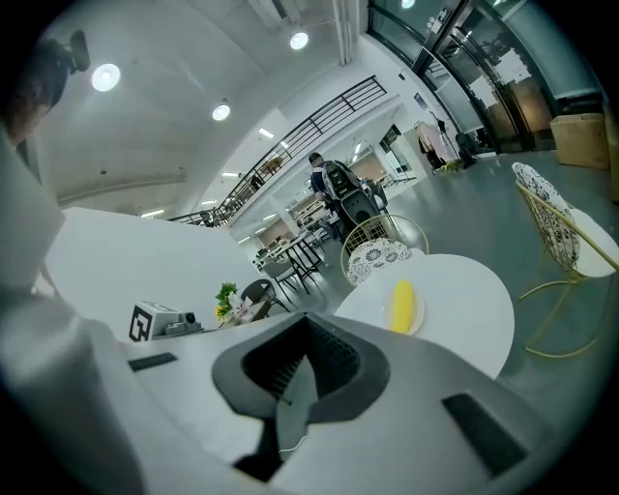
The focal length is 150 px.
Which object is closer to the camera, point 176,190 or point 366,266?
point 366,266

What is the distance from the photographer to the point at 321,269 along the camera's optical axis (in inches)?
117.31

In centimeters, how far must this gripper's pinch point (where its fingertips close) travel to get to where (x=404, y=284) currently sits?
36.1

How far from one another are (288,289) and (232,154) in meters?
4.73

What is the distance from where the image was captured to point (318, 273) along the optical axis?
113.32 inches

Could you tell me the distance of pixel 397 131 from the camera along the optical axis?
4063 millimetres

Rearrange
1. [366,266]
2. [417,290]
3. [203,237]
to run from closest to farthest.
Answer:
[417,290]
[366,266]
[203,237]

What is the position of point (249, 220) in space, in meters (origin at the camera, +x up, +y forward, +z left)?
(0.905, 5.425, 2.316)

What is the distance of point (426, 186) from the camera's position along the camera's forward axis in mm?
3018

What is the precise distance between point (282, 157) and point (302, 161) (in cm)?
88.9

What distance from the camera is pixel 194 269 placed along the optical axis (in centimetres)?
222.8

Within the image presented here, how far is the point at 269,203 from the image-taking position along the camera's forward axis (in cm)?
504.2

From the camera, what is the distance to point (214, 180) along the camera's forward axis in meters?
4.69

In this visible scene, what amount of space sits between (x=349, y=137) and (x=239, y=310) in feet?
16.70

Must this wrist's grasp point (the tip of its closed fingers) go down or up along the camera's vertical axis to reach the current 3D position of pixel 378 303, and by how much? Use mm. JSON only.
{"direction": "down", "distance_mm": 135}

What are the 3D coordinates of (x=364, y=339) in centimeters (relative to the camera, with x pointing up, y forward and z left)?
(-4.9, 6.5, -2.8)

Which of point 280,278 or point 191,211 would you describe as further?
point 191,211

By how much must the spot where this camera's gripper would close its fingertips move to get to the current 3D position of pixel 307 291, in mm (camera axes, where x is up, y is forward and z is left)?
(-770, 2369, 22)

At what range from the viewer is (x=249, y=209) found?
5.06 meters

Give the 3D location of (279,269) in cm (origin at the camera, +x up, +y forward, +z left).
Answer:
(-38.2, 218.5, 45.1)

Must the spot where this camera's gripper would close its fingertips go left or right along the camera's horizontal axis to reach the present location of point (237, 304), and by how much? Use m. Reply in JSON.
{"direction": "left", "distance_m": 0.519}

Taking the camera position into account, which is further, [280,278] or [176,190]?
[176,190]

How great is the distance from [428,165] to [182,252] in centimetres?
616.4

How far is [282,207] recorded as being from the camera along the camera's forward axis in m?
4.88

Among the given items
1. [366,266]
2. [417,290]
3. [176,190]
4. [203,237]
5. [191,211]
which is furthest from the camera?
[191,211]

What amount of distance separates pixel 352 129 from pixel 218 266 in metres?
5.04

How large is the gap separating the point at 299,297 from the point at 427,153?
15.256 ft
